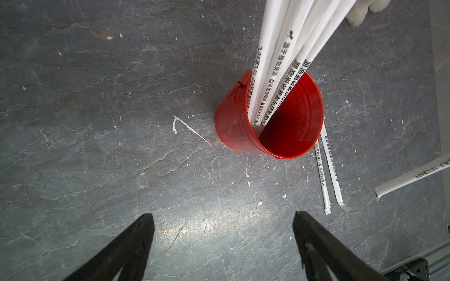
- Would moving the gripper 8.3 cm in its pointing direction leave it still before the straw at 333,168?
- Yes
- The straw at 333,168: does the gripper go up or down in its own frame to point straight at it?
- Down
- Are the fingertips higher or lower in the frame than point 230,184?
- Lower
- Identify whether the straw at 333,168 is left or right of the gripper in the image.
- Right
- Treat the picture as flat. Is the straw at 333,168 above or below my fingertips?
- Above
